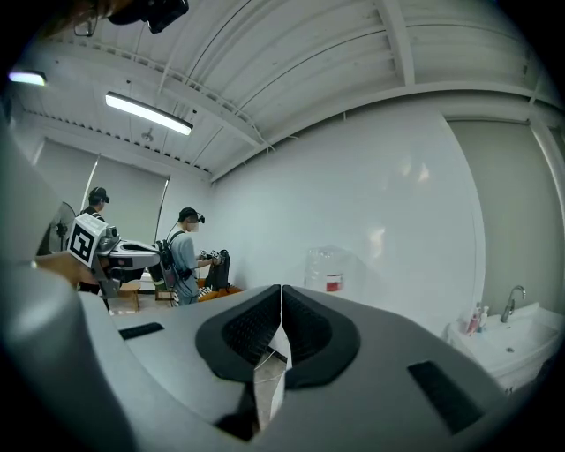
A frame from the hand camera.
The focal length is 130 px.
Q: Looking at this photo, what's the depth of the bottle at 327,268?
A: About 724 mm
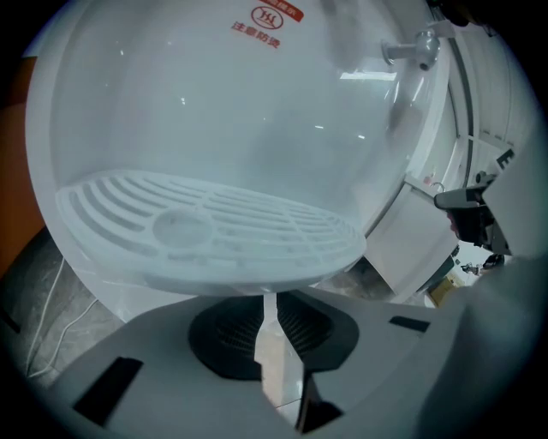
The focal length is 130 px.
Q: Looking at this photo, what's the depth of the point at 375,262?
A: About 728 mm
